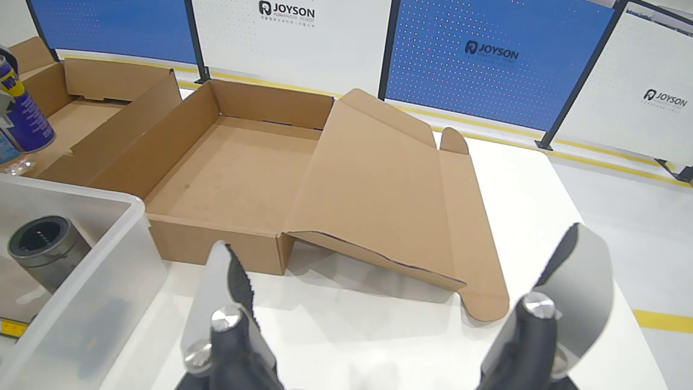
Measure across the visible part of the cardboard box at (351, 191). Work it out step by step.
Physical size ≈ 47.7 cm
Edges: (128, 148), (486, 217)
Size in pixels = √((486 − 128)² + (217 − 148)²) = 365 px
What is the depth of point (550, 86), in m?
2.134
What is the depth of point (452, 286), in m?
0.305
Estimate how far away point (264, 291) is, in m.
0.299
